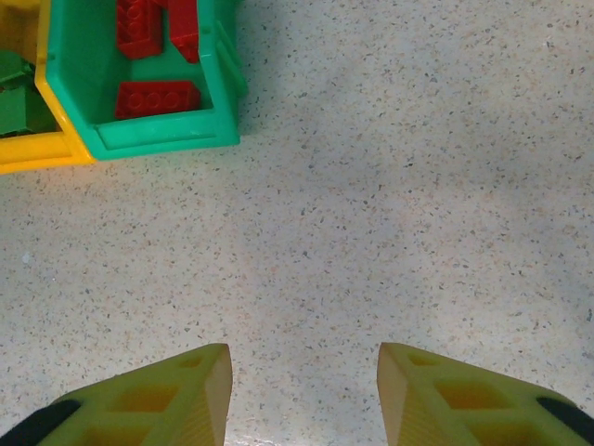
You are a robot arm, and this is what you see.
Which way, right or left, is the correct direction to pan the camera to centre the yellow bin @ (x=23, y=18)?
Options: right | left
left
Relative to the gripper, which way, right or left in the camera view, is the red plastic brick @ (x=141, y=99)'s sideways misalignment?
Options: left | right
left
